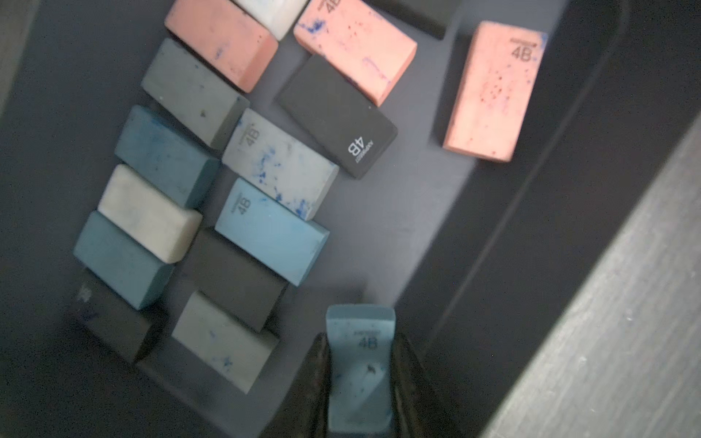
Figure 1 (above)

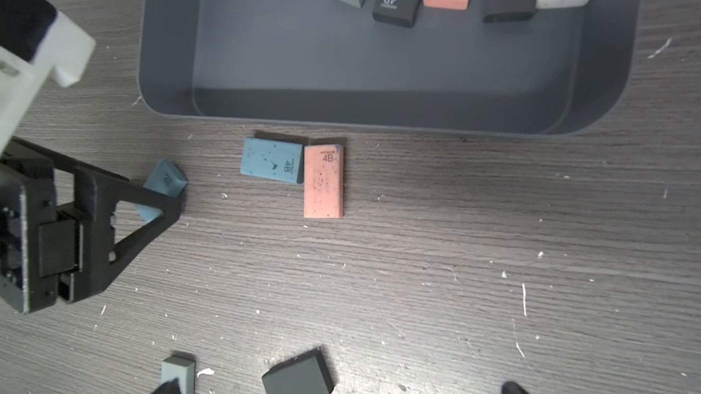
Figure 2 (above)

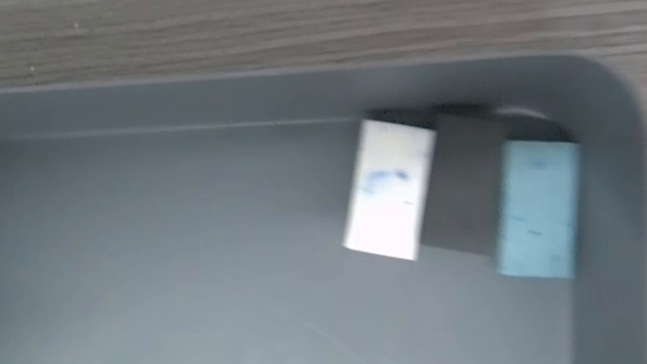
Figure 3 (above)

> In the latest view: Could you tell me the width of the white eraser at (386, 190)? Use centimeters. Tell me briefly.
Best guess: 2.6 cm.
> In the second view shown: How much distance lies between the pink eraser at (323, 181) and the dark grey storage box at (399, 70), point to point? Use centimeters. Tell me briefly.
7.9 cm
